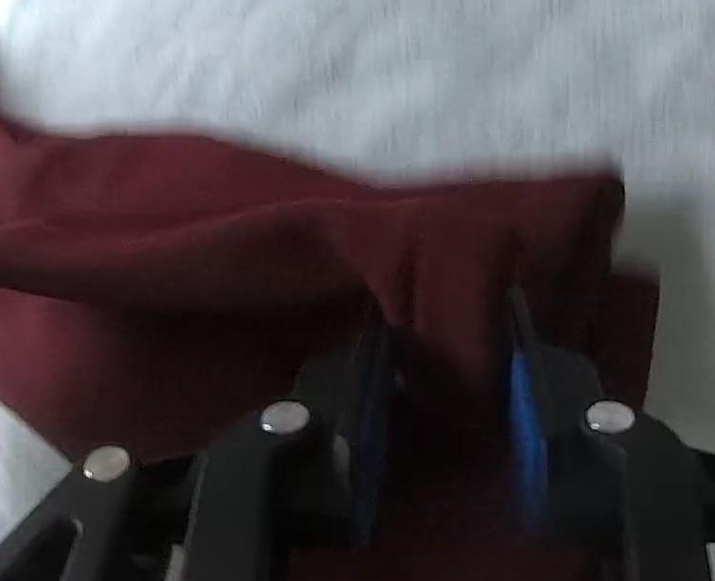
Between pixel (x=73, y=107) and pixel (x=242, y=161), which is at greater depth? Tell me briefly.
Pixel (x=73, y=107) sits farther back.
Looking at this photo, what's the depth of pixel (x=294, y=513)? Tell me briefly.
Close to 2.9 inches.
Can you tell if pixel (x=535, y=236) is more than 9.9 inches away from the camera?
No
For pixel (x=357, y=28) and pixel (x=387, y=278), which is farther from the camera? Tell me briefly.
Pixel (x=357, y=28) is deeper.
